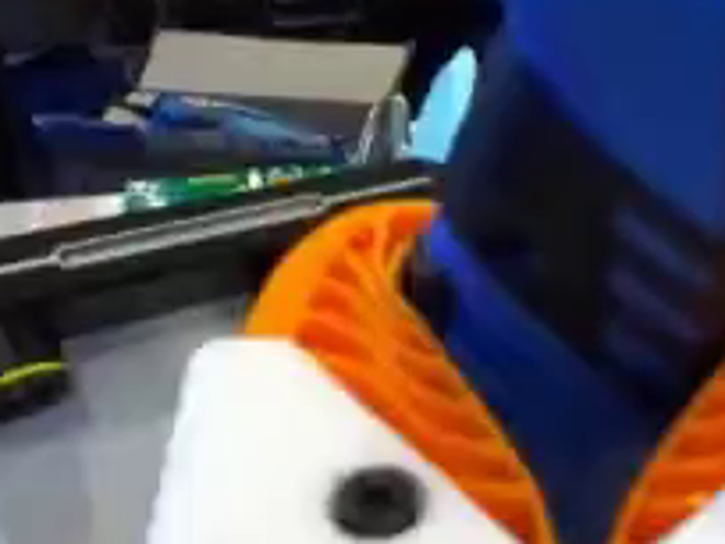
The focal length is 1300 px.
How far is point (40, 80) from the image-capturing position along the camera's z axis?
228.1 cm

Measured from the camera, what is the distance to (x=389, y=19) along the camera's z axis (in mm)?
2524

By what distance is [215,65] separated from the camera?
1.209 metres

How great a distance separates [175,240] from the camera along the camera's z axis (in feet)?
0.962

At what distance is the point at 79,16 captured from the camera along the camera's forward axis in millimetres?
2631

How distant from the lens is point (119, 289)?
0.290 meters

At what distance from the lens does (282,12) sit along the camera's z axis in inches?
105.39

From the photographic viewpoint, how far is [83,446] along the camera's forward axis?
0.288 meters

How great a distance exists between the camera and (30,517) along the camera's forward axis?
281 mm
